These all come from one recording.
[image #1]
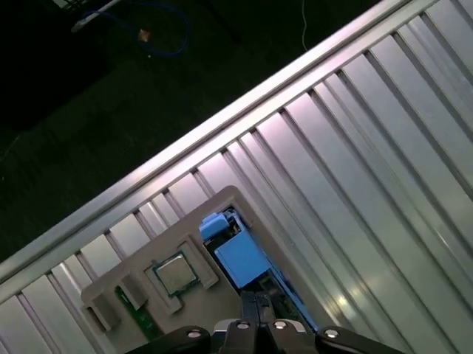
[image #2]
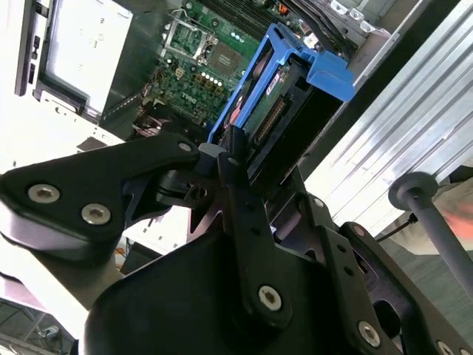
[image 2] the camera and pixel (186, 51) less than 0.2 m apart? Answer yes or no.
No.
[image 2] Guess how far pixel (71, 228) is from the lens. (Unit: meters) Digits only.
0.062
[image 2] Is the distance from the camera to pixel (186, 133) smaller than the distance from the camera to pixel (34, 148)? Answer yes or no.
Yes.
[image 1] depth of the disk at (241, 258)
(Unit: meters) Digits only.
0.164
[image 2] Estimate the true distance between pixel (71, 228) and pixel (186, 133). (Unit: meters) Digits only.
0.371
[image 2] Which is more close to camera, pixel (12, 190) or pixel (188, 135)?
pixel (12, 190)
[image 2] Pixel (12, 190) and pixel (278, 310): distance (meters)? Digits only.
0.064
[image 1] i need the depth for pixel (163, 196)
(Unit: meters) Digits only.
0.325
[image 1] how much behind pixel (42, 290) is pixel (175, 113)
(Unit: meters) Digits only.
0.834
